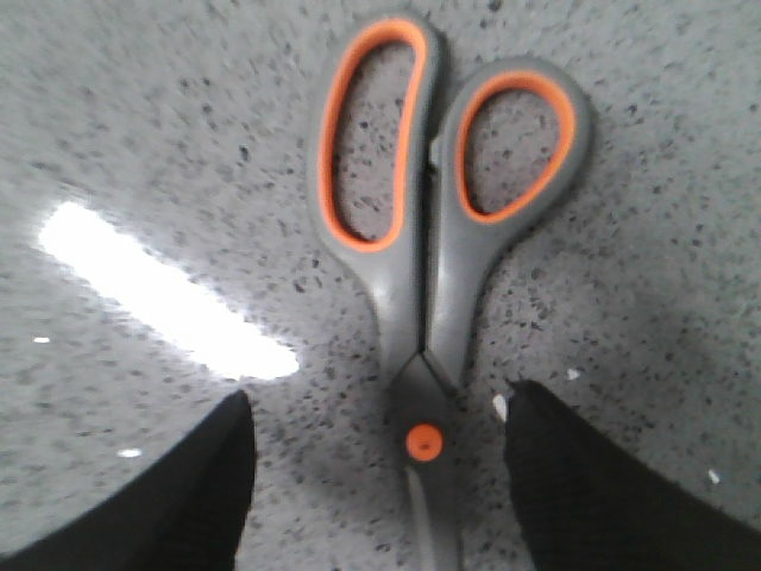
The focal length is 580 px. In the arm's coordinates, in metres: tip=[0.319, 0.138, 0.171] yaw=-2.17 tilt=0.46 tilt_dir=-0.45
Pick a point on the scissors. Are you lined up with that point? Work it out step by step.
Scissors: pixel (423, 273)
Going straight down, the gripper lands at: (398, 401)
Offset right in the image ≈ 0.009 m
Offset up in the image ≈ 0.035 m
Image right, in the arm's axes = (cos(yaw), sin(yaw)) = (cos(-2.17), sin(-2.17)) = (-0.564, -0.826)
Image up, in the arm's axes = (-sin(yaw), cos(yaw)) = (0.826, -0.564)
Move = offset right · image right + offset up · image up = 0.009 · (-0.564, -0.826) + 0.035 · (0.826, -0.564) = (0.024, -0.027) m
Target = tip + move = (0.319, 0.138) + (0.024, -0.027) = (0.343, 0.111) m
Length of the move = √(0.024² + (-0.027)²) = 0.036 m
Lined up (within 0.02 m)? 0.036 ≥ 0.02, so no
